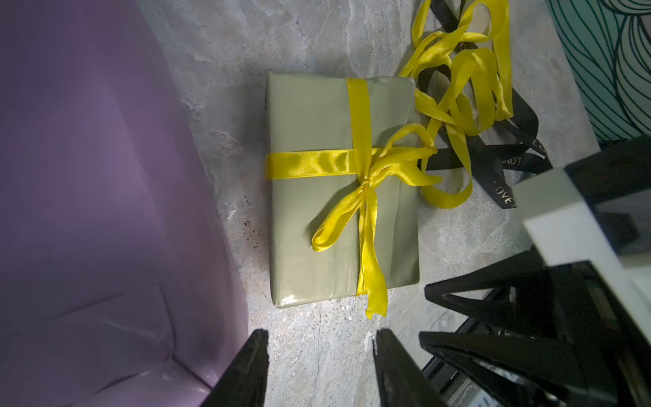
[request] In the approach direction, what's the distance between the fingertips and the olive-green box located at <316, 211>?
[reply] ~0.106 m
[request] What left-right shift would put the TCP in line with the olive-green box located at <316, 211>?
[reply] left by 0.004 m
